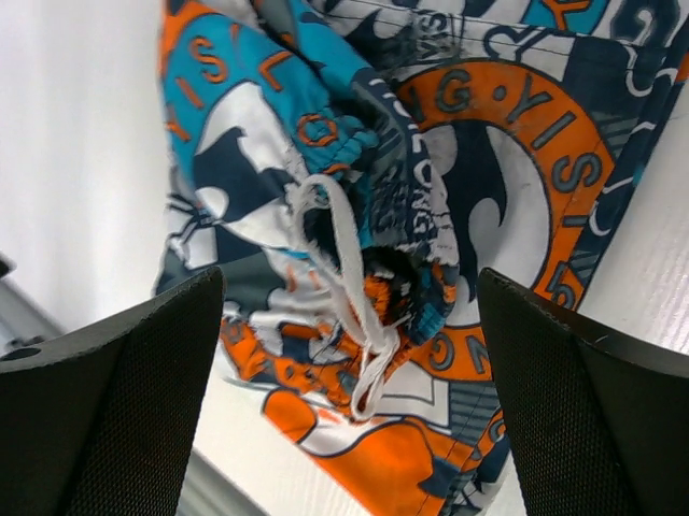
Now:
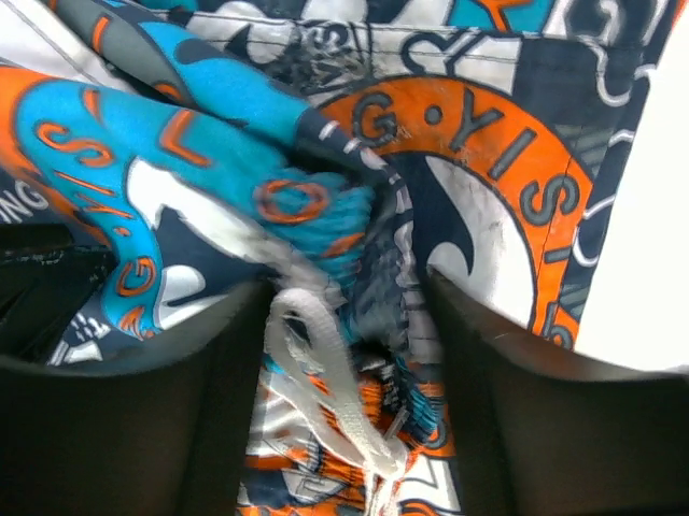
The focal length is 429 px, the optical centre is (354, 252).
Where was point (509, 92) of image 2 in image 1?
[560, 80]
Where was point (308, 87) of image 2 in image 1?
[410, 59]
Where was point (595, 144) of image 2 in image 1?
[621, 131]
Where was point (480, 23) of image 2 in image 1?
[547, 23]
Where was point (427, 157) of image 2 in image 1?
[488, 126]
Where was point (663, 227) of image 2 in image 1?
[671, 213]
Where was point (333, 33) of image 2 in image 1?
[436, 20]
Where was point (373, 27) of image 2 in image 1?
[466, 19]
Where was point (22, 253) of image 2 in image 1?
moved
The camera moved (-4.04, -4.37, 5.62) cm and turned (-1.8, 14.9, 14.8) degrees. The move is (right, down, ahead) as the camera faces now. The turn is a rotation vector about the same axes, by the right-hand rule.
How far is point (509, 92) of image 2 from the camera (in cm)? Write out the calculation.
Match in image 1: (560, 80)
Lens distortion: small
With the camera's turn undone = (560, 80) rotated by (1.8, -14.9, -14.8) degrees = (391, 46)
Disparity in x = 391 - 509 = -118 px
Pixels from centre = 391 - 354 = 37 px
Depth = (focal length * move right - pixels from centre * move ahead) / disparity = (429 * (-4.04) - 37 * 5.62) / (-118) = (-1733.16 - 207.94) / (-118) = -1941.1 / (-118) = 16.4 cm
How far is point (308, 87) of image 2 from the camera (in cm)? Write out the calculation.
Match in image 1: (410, 59)
Lens distortion: small
With the camera's turn undone = (410, 59) rotated by (1.8, -14.9, -14.8) degrees = (244, 46)
Disparity in x = 244 - 308 = -64 px
Pixels from centre = 244 - 354 = -110 px
Depth = (focal length * move right - pixels from centre * move ahead) / disparity = (429 * (-4.04) - (-110) * 5.62) / (-64) = (-1733.16 - (-618.2)) / (-64) = -1114.96 / (-64) = 17.4 cm
